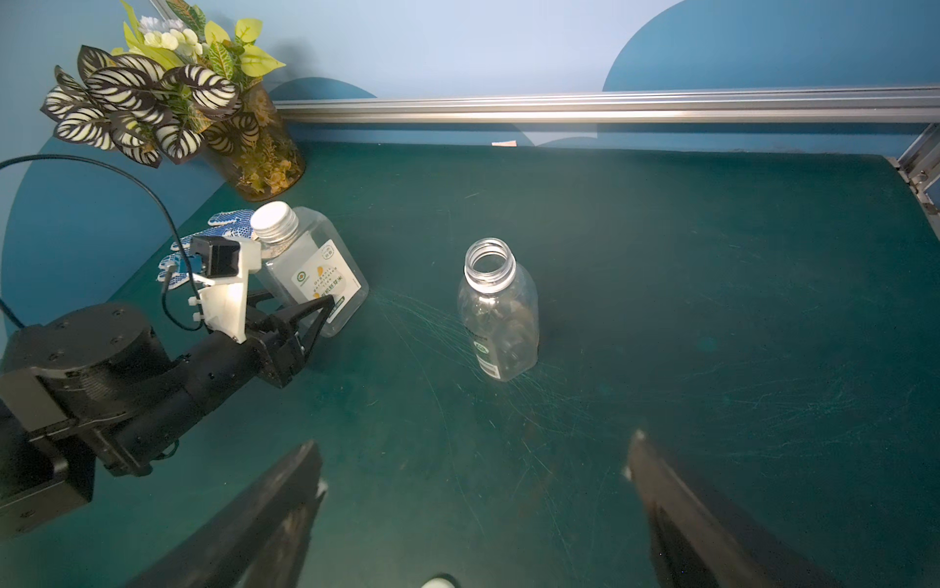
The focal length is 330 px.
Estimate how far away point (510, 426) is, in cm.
34.0
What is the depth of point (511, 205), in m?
0.53
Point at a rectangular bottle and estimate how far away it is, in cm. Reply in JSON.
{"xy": [315, 274], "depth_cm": 37.7}
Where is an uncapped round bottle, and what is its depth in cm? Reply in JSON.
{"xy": [499, 315], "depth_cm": 26.9}
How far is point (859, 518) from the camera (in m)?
0.26
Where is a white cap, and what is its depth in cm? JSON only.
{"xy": [274, 220], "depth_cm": 33.6}
